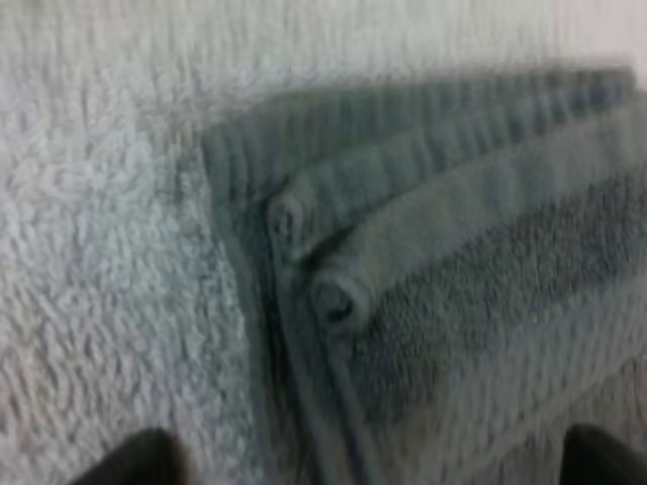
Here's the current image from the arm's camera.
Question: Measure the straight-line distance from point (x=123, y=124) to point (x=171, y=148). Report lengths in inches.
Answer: Around 0.4 in.

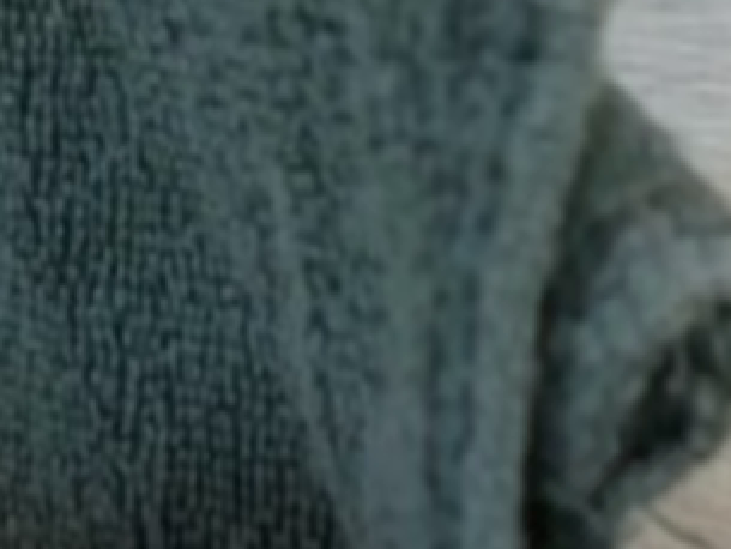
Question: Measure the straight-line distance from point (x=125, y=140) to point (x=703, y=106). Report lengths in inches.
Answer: Around 2.6 in.

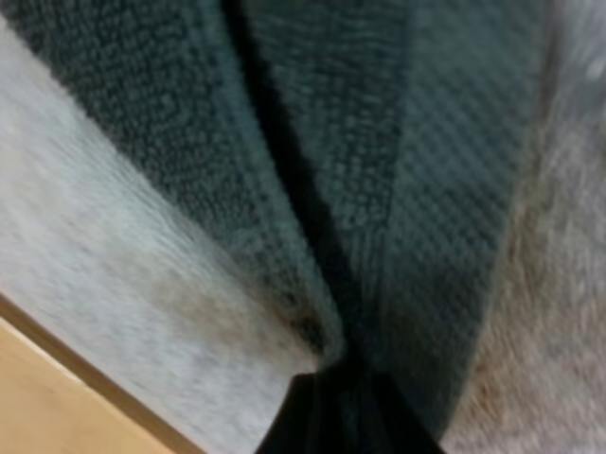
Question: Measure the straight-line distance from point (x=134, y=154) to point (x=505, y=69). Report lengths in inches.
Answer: Around 2.9 in.

